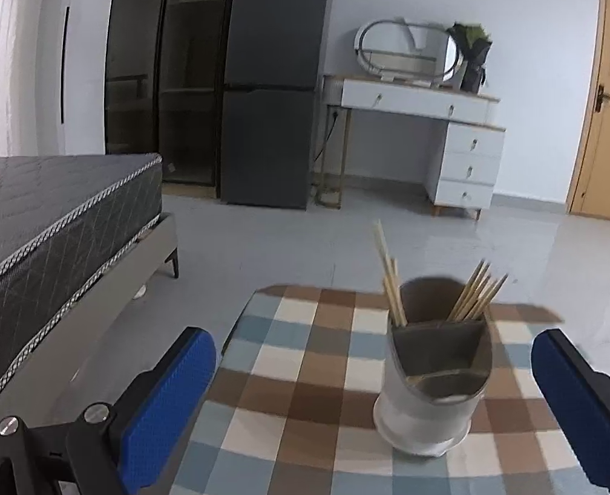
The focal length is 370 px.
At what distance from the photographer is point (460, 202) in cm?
192.3

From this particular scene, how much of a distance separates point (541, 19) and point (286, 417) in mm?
2634

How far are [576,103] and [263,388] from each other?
2.687 metres

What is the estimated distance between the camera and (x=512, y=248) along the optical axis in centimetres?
169.0

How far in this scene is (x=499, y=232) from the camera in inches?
73.28

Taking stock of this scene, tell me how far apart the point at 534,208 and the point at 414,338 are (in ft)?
8.226

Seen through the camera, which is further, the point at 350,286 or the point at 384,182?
the point at 384,182

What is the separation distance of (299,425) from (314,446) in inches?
1.39

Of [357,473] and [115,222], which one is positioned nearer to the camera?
[357,473]

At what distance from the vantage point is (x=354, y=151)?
2.322 metres

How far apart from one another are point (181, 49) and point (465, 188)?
5.714ft

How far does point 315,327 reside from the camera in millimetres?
569

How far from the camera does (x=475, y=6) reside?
1784mm

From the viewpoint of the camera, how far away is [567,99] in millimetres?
1937

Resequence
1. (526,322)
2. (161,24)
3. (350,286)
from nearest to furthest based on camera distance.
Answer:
(526,322)
(350,286)
(161,24)

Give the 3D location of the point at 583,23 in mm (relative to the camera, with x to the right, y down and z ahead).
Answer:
(1836, -1556, 1664)

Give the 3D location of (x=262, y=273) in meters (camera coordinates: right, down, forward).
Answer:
(-0.159, 0.096, 1.379)

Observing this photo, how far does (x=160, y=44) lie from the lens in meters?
1.727

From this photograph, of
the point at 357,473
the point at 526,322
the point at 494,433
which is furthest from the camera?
the point at 526,322

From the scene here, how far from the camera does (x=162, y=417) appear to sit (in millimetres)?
81

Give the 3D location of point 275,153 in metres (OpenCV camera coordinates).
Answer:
(-0.159, -0.469, 1.845)

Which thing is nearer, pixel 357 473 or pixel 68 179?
pixel 357 473

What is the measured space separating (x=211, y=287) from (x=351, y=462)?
99.1 centimetres
